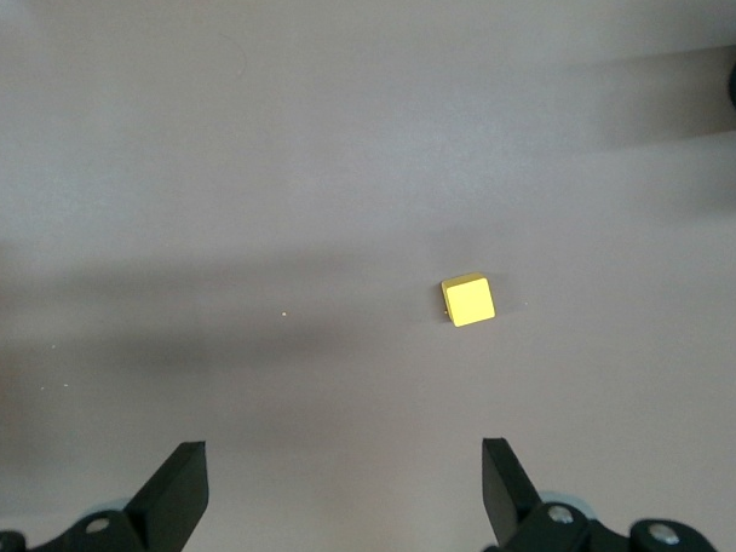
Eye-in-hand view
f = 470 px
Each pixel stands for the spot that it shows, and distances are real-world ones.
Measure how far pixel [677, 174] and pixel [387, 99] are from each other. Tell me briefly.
Pixel [677, 174] and pixel [387, 99] sit about 14.4 inches from each other.
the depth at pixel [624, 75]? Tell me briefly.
Pixel [624, 75] is at a depth of 21.5 inches.
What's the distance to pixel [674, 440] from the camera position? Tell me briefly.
Along the camera's viewing axis, pixel [674, 440] is 24.3 inches out.
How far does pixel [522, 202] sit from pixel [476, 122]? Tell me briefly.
The 3D distance between pixel [476, 122] and pixel [522, 202] comes to 4.4 inches.
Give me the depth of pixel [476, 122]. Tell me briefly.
The camera is separated from pixel [476, 122] by 22.1 inches.
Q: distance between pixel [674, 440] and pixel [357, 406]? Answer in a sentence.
Measured point to point, pixel [674, 440] and pixel [357, 406] are 16.9 inches apart.
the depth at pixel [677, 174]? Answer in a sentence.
From where the picture was taken, pixel [677, 174] is about 22.2 inches away.
